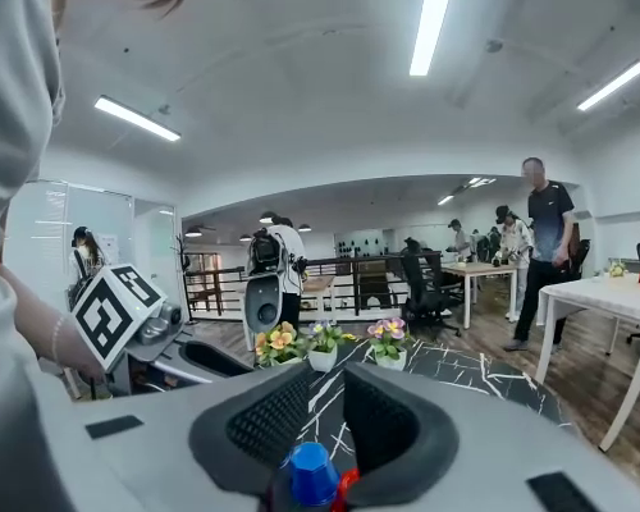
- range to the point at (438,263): 2.53 metres
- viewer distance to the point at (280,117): 2.58 metres
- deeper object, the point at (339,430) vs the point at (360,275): the point at (360,275)
